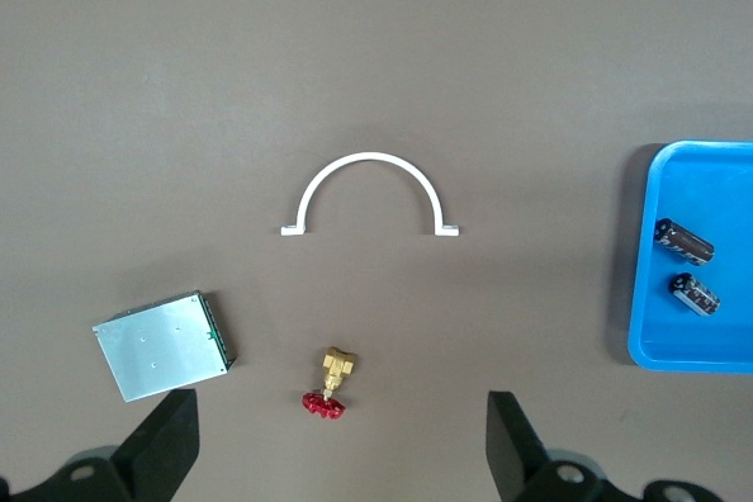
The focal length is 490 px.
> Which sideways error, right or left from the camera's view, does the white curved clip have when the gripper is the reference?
left
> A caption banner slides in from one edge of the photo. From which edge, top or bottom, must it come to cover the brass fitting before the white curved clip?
bottom
